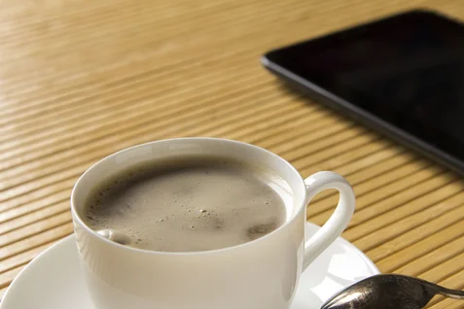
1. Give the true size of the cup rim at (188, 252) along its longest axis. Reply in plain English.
The maximum extent of the cup rim at (188, 252) is roughly 8.0 cm.
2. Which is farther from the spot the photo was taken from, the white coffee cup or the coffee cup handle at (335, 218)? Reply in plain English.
For the white coffee cup versus the coffee cup handle at (335, 218), the deeper object is the coffee cup handle.
